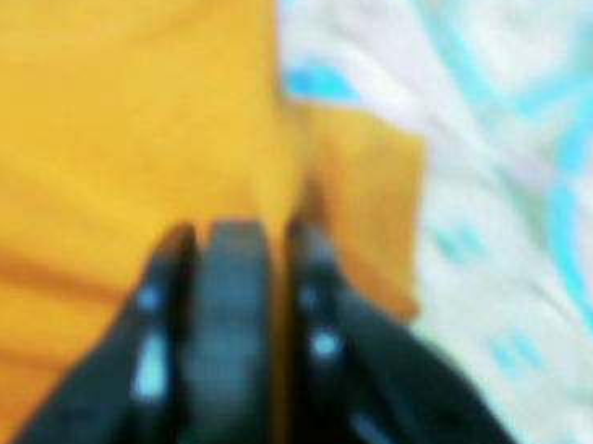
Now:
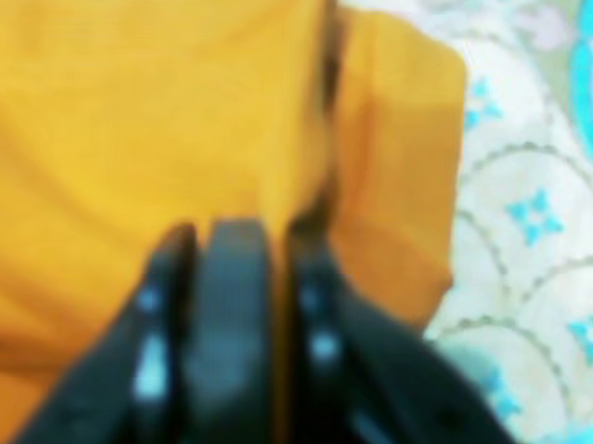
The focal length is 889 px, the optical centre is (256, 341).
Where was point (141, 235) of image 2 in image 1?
hidden
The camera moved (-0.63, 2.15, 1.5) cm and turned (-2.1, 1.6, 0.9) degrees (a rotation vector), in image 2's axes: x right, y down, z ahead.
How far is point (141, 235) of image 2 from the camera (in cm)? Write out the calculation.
In image 1: hidden, so can't triangulate
Depth by eye ≈ 14.7 cm
